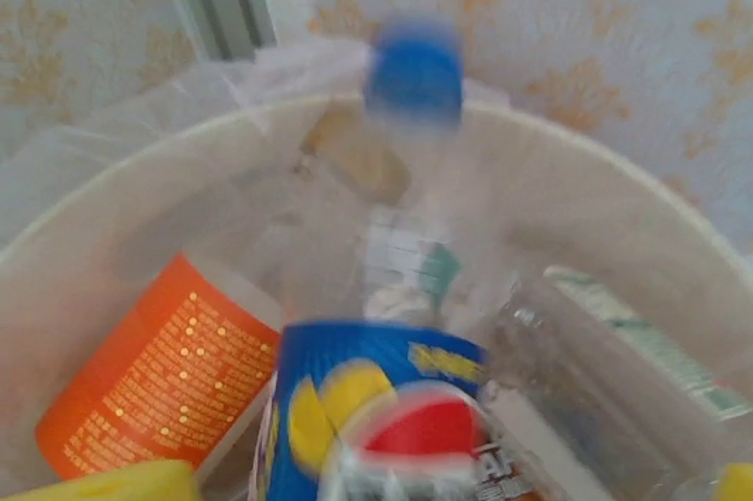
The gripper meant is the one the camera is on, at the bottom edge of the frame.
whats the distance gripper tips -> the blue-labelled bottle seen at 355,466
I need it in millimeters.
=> 33 mm.
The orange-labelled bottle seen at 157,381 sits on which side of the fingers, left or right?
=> Left!
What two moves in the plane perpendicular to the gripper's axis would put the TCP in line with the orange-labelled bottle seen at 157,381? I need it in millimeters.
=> You'd move 95 mm left and 34 mm down.
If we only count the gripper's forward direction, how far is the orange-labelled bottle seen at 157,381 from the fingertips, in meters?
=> 0.075 m more.
